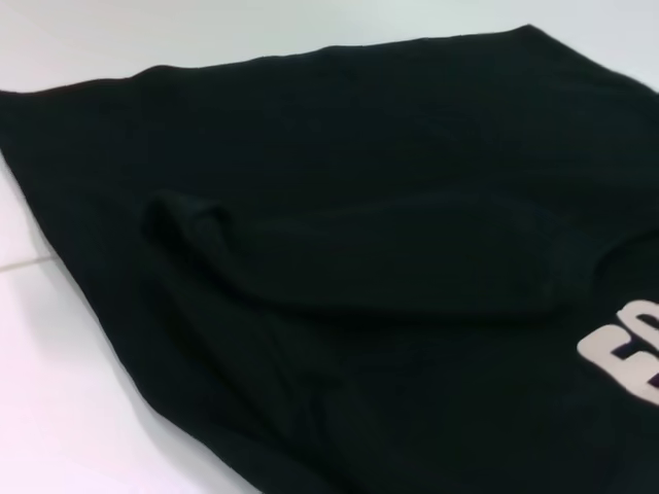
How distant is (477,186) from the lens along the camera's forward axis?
391mm

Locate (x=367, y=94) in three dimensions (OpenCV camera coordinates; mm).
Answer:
(34, -119, 481)

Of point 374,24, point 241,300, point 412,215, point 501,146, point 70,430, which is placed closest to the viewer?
point 70,430

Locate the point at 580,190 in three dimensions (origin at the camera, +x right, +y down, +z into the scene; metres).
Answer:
(0.164, -0.038, 0.402)

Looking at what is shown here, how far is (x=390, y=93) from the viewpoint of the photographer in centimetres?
48.8

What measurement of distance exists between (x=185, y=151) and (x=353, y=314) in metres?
0.161

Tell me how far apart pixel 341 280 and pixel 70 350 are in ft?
0.404

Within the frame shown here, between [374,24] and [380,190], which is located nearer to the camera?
[380,190]

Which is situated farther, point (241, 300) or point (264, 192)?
point (264, 192)

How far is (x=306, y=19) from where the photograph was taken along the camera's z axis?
0.596 meters

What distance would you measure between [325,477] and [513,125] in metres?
0.330

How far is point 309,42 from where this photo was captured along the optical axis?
0.550m

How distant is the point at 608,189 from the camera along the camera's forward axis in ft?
1.339

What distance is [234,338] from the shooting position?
26.3 cm

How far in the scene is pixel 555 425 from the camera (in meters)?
0.256

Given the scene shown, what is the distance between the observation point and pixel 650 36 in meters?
0.691

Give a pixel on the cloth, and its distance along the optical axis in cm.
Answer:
(339,258), 31.5 cm

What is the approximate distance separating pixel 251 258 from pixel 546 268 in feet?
0.503
